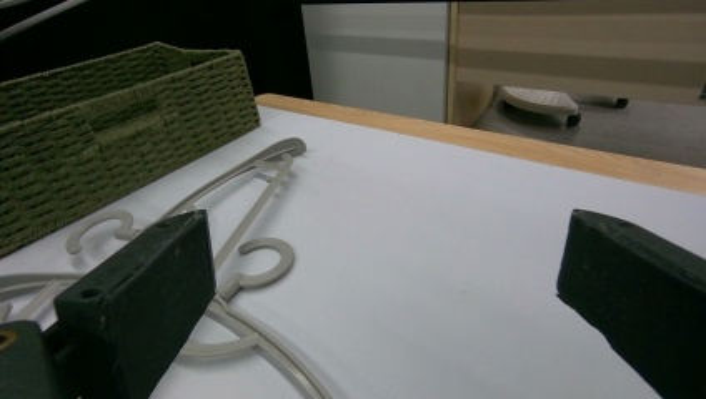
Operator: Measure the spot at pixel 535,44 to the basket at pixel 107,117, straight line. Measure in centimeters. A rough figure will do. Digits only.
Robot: 133
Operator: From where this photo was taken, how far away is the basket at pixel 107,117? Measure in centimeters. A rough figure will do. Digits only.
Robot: 42
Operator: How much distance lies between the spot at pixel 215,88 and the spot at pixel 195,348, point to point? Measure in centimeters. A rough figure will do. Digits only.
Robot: 38
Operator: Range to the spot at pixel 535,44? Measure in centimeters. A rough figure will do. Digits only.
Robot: 126
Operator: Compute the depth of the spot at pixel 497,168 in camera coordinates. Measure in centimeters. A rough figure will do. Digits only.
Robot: 42
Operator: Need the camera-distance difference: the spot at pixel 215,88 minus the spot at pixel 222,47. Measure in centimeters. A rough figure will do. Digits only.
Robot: -85
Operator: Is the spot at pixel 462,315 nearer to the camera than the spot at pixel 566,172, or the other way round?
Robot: spot at pixel 462,315
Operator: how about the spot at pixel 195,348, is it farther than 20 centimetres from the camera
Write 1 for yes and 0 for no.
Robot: 1
